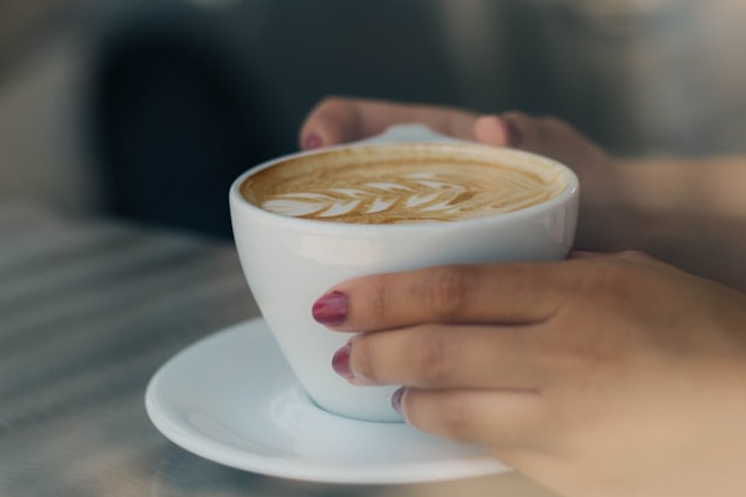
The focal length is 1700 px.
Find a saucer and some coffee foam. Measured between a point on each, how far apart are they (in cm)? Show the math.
Saucer: at (285, 423), depth ~ 48.9 cm
Coffee foam: at (405, 183), depth ~ 53.1 cm
Gap across the image ~ 7.9 cm
Depth gap = 53.1 - 48.9 = 4.2 cm
Straight-line distance = sqrt(gap across the image**2 + depth gap**2) = sqrt(7.9**2 + 4.2**2) = 8.9 cm
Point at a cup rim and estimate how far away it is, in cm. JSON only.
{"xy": [416, 225], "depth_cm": 45.7}
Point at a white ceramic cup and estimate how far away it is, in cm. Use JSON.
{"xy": [374, 250], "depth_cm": 45.8}
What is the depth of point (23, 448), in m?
0.505
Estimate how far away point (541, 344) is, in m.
0.438
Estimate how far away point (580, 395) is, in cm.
44.0
